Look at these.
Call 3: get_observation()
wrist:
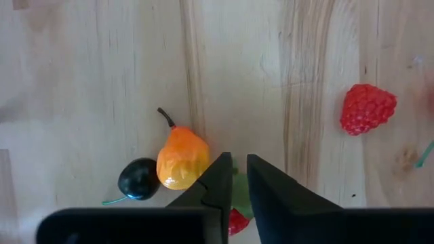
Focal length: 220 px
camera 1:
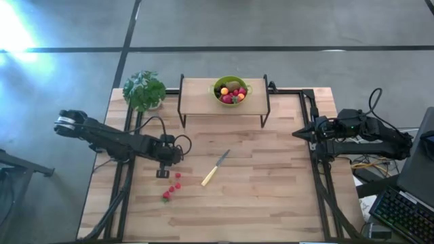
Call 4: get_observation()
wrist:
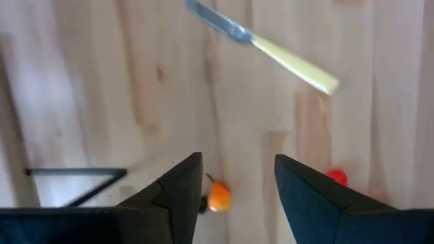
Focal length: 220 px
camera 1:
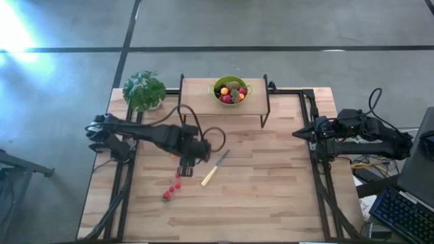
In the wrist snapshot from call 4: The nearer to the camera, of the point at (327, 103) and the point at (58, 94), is the point at (327, 103).
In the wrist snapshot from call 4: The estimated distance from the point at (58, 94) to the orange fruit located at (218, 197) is 11.2 inches.
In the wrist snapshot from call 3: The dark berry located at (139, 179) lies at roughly 5.0 inches from the camera.
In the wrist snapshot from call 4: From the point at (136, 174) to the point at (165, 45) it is 7.6 inches.
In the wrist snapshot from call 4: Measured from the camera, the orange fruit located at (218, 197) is 11.4 inches away.
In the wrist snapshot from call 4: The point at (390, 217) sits 1.7 inches from the camera.
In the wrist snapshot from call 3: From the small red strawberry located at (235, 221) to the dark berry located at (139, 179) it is 2.3 inches.
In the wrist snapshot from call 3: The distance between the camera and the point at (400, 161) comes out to 4.9 inches.
